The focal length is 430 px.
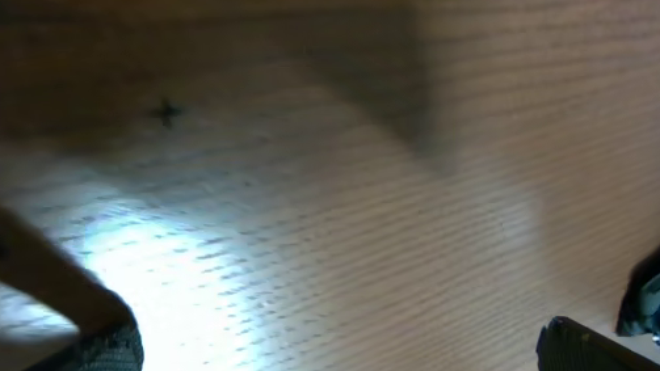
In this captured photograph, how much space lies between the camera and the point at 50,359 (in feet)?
0.235

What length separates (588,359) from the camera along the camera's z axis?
76 millimetres

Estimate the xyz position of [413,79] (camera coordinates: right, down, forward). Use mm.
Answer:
(21, -27, 107)

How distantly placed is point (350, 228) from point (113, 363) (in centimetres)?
6.3

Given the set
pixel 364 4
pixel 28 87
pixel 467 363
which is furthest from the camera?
pixel 467 363

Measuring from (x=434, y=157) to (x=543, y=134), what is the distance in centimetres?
4.7

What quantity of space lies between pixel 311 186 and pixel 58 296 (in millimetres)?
58

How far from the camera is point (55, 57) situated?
0.235ft

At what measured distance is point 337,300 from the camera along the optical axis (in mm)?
124

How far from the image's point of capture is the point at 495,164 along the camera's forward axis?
0.441 feet

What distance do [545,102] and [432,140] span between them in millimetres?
46

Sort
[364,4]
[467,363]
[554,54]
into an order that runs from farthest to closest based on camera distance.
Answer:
[467,363] → [554,54] → [364,4]

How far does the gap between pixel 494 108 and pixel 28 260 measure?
0.120 meters

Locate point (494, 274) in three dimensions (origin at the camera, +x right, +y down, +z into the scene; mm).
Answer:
(62, 34, 158)

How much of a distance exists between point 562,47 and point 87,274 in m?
0.142

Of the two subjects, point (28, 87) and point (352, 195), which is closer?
point (28, 87)

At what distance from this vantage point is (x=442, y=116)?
4.58 inches

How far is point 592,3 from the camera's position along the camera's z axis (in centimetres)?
12.8

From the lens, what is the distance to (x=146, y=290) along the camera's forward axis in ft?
0.310

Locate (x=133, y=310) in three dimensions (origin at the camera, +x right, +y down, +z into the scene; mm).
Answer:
(-43, 28, 95)

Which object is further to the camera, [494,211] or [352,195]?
[494,211]

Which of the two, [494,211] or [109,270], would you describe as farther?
[494,211]

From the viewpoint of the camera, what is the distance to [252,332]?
0.113 m
